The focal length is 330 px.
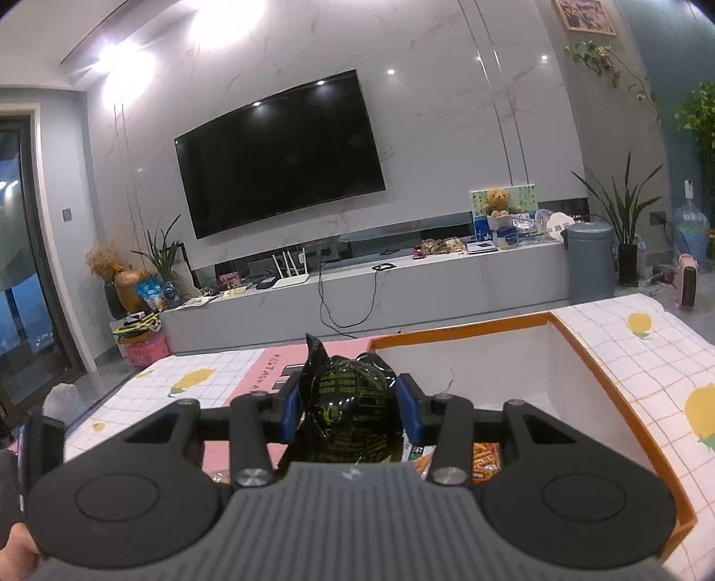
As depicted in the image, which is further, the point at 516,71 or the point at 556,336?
the point at 516,71

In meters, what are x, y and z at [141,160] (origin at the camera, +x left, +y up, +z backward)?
(1.501, 1.006, -1.897)

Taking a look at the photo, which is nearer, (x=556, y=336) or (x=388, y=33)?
(x=556, y=336)

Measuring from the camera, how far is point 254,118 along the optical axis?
1.617 m

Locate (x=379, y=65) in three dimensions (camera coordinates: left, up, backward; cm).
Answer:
(-14.5, 127.2, -149.0)

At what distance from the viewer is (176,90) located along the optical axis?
1695mm

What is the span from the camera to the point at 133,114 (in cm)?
179.9

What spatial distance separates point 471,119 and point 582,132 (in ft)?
2.249

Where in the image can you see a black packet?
(351,411)

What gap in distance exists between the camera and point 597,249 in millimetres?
1172

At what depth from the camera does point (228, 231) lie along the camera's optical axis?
195.3 cm

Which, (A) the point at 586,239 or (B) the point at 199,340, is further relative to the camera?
(B) the point at 199,340

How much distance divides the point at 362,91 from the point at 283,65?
1.664 feet

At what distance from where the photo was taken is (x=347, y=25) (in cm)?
142.6

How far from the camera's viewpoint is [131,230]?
210.5 centimetres

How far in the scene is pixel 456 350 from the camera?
358 mm

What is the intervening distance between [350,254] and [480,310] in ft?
2.568

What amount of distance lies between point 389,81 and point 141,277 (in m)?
2.030
